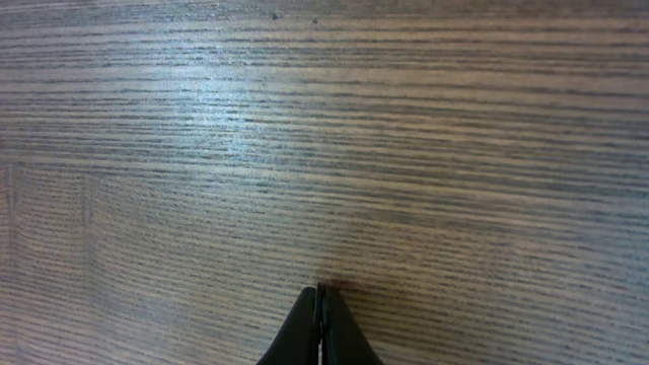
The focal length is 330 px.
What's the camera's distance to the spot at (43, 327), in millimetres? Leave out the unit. 129
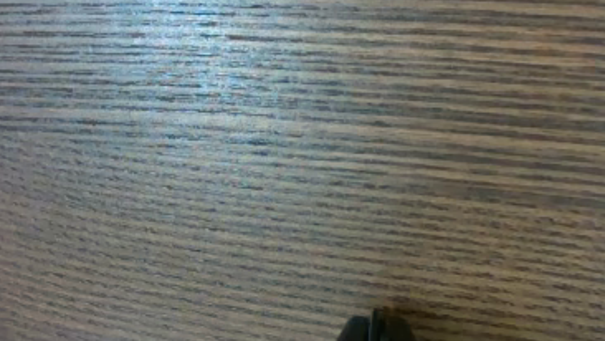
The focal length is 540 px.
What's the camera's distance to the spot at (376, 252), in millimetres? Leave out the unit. 101
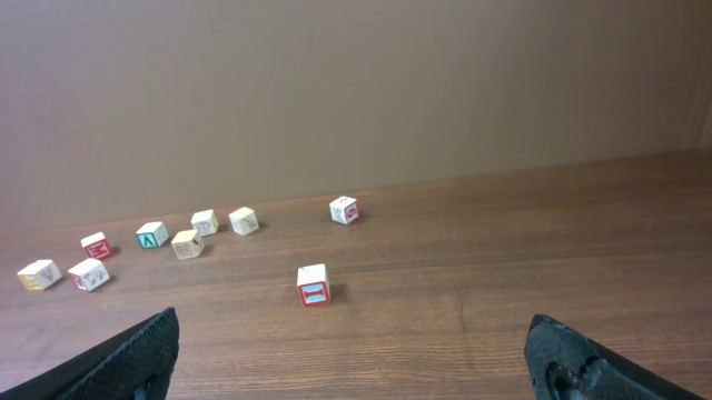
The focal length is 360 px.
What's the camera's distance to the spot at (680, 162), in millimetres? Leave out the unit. 555
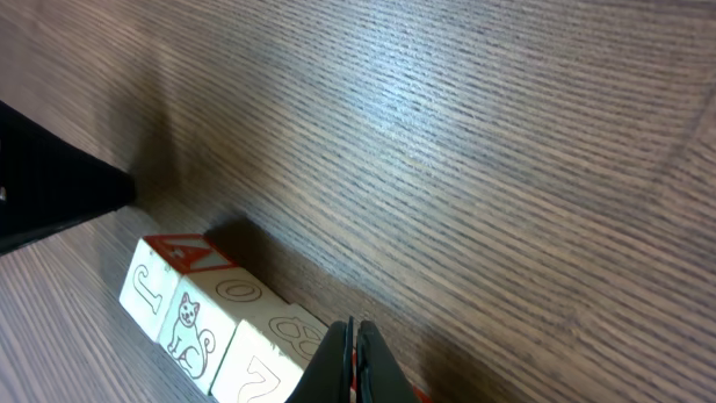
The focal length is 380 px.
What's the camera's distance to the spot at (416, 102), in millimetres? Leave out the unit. 124
